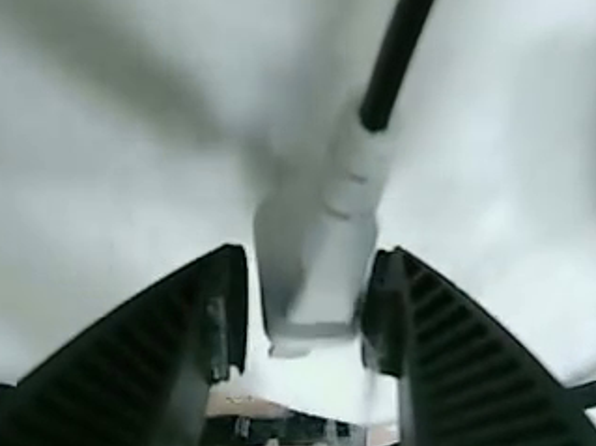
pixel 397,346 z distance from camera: 114 mm
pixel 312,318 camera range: 121 mm
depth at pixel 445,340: 106 mm
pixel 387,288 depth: 118 mm
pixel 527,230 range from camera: 127 mm
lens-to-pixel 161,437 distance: 98 mm
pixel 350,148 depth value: 103 mm
